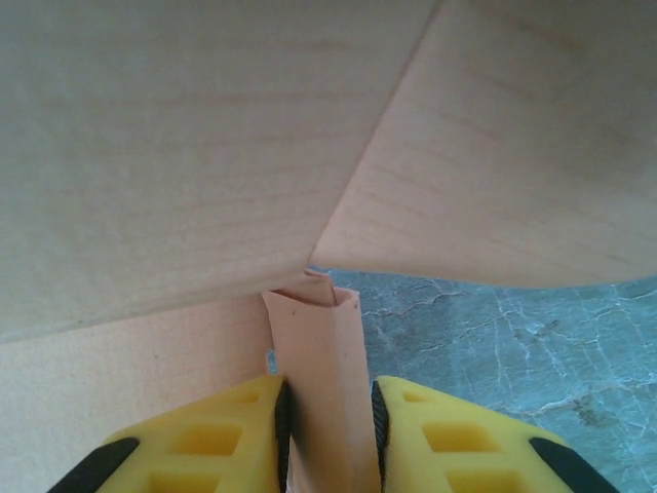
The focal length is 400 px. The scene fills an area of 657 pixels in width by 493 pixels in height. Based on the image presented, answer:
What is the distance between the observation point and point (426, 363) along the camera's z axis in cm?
17.8

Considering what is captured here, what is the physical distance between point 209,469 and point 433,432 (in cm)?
3.8

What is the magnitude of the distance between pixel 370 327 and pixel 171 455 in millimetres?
132

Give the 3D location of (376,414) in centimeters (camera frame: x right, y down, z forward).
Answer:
(0.9, 3.4, 8.0)

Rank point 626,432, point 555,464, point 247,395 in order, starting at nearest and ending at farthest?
point 555,464 < point 247,395 < point 626,432

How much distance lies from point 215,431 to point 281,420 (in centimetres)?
1.3

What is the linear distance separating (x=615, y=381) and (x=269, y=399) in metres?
0.16

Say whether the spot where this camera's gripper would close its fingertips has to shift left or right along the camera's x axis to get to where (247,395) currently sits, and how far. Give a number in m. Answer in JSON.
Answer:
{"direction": "left", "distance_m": 0.017}

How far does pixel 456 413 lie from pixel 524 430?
1.1 centimetres

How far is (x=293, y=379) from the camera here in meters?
0.09

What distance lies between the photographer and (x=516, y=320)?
6.80 inches

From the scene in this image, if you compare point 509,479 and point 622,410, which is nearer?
point 509,479

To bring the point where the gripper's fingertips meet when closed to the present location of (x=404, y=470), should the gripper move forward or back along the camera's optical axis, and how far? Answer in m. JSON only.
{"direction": "back", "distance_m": 0.034}

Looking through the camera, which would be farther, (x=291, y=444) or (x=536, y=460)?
(x=291, y=444)

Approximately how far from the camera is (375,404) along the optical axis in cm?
8.2

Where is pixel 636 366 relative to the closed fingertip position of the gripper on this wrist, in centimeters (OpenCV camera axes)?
(12.3, 1.5, 6.8)

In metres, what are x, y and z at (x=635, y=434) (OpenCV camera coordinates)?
(0.121, 0.076, 0.159)

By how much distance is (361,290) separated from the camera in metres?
0.19

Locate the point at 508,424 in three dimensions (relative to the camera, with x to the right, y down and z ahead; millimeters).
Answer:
(30, 31, 68)

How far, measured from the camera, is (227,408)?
0.07m

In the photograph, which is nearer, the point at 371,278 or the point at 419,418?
the point at 419,418

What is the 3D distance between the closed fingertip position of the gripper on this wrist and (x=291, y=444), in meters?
0.01

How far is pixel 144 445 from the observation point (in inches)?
2.43

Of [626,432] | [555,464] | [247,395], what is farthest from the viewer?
[626,432]

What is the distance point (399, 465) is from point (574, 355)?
138 mm

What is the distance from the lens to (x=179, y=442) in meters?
0.07

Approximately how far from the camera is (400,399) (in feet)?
0.25
